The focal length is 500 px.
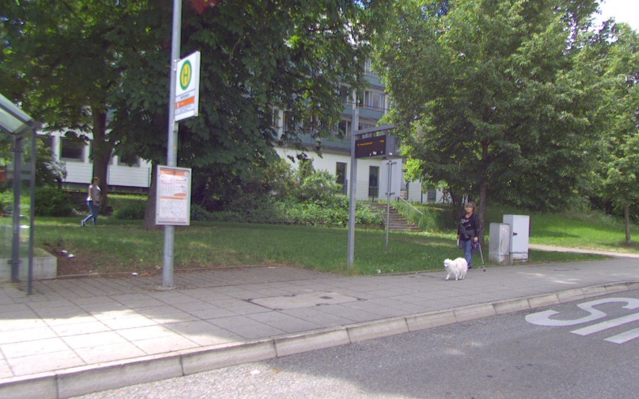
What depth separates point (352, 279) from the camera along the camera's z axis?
9.18 metres

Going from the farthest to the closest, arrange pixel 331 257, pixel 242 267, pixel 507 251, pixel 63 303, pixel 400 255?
pixel 507 251
pixel 400 255
pixel 331 257
pixel 242 267
pixel 63 303

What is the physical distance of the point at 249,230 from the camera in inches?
586

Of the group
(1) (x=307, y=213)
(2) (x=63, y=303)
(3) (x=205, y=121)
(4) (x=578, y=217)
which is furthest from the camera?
(4) (x=578, y=217)

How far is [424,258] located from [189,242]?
5.81 m

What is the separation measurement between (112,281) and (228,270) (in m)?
2.39

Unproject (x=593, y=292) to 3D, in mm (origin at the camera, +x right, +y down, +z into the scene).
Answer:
(5125, 1682, 9393)

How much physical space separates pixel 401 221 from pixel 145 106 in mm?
20803

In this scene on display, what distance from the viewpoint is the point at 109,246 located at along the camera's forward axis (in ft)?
33.6

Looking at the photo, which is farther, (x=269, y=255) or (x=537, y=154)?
(x=537, y=154)

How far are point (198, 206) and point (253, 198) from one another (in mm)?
4119

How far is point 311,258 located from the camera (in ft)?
37.2

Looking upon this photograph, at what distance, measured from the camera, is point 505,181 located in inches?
616

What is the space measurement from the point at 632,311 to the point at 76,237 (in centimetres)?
1062

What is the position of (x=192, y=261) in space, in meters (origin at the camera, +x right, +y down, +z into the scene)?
(-2.68, 1.24, 10.35)

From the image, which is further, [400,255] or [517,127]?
[517,127]

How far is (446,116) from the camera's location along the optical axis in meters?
16.6

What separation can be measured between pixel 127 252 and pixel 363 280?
4853 millimetres

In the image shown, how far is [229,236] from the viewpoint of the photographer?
13021 mm

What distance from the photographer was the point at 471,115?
14.6 m

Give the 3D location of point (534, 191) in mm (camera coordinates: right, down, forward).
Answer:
(6778, -238, 15880)

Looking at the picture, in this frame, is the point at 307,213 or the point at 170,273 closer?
the point at 170,273

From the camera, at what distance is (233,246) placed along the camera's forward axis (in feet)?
38.8
